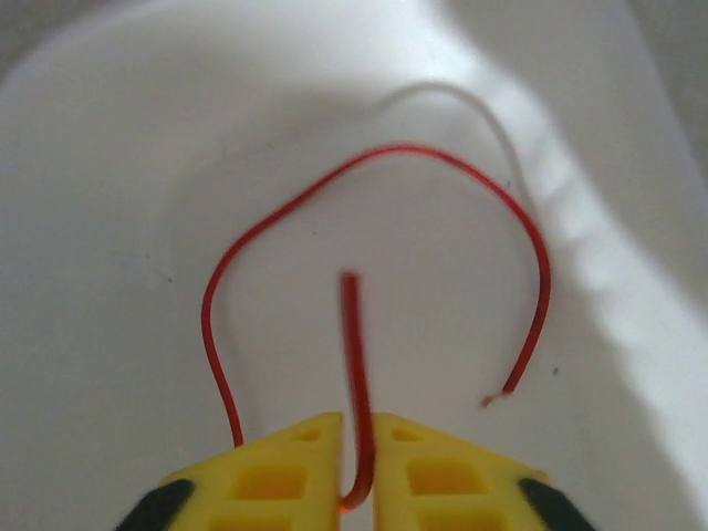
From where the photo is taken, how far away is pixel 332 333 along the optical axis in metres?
0.152

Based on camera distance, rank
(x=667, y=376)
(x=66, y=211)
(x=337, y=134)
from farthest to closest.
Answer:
1. (x=337, y=134)
2. (x=66, y=211)
3. (x=667, y=376)

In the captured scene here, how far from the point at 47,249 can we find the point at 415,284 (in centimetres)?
11.2

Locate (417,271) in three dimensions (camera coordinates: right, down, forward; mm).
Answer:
(22, 0, 149)

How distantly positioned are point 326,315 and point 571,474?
3.59 inches

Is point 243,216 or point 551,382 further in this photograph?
point 243,216

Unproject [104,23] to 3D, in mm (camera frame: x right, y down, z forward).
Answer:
(-63, -63, 109)

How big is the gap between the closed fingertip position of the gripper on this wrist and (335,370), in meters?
0.057

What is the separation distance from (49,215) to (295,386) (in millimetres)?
92

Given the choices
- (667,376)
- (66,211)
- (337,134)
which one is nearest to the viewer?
(667,376)

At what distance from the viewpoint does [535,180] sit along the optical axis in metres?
0.139

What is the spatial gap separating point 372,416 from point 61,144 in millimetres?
117

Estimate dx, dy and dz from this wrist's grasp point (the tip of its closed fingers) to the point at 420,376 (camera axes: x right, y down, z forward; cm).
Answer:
(2.1, 0.0, 5.1)

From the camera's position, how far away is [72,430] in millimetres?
117

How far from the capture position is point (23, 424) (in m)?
0.106

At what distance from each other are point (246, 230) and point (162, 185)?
35 millimetres

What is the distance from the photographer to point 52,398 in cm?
11.4

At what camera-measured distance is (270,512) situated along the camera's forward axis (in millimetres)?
58

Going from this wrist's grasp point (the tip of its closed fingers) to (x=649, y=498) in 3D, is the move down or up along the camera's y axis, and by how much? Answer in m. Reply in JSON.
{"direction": "down", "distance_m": 0.026}

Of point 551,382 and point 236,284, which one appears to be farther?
point 236,284

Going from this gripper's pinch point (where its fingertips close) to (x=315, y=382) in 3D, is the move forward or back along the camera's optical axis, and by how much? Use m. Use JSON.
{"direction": "forward", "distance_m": 0.057}

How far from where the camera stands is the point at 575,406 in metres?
0.133

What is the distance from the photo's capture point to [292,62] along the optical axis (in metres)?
0.135

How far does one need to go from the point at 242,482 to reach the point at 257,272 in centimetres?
10.1

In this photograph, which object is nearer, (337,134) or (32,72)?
(32,72)

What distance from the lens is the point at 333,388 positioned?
149 millimetres

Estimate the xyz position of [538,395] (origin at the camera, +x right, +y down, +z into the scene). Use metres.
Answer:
(0.058, 0.039, 0.136)
